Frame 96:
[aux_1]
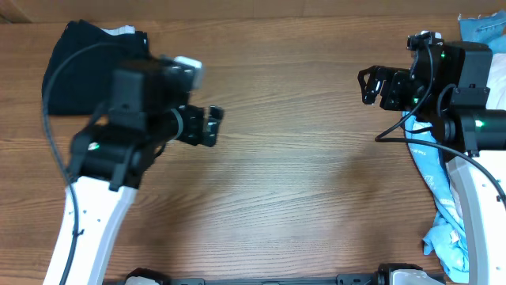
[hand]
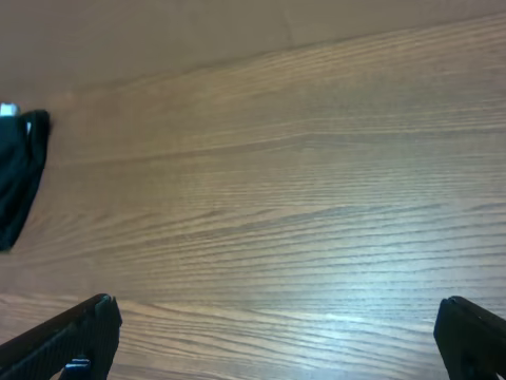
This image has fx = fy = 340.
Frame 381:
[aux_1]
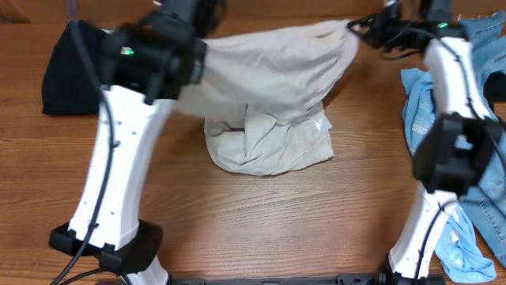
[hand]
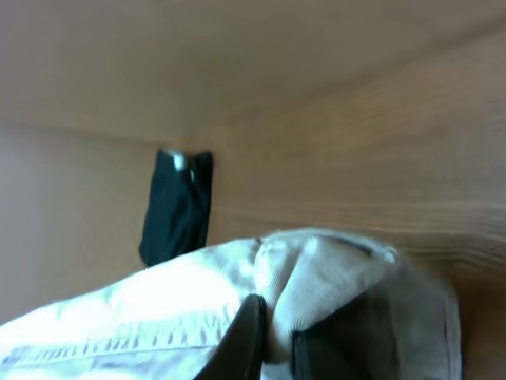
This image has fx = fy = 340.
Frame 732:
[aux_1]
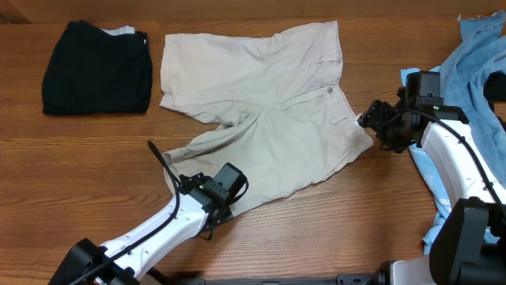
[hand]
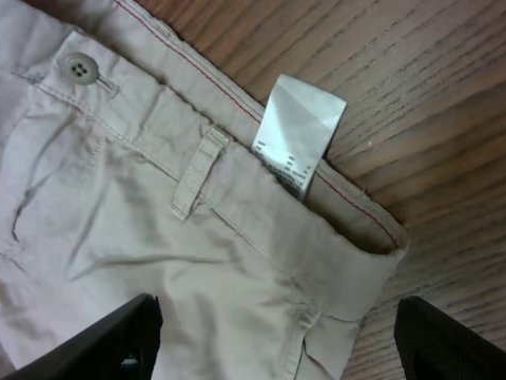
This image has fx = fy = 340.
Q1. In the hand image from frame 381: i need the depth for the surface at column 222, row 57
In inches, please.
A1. About 13.9 in.

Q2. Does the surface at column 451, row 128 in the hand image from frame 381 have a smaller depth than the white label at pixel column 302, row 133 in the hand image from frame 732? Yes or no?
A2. No.

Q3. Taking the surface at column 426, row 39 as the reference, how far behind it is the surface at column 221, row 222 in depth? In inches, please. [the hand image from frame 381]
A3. About 12.1 in.

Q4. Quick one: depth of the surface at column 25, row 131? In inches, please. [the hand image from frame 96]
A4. About 23.9 in.

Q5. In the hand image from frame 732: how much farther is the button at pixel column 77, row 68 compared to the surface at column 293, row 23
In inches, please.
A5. About 1.0 in.

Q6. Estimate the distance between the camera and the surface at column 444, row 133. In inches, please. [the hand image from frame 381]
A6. About 10.2 in.

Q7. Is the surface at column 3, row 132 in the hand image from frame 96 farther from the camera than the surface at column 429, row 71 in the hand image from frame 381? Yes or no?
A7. Yes.

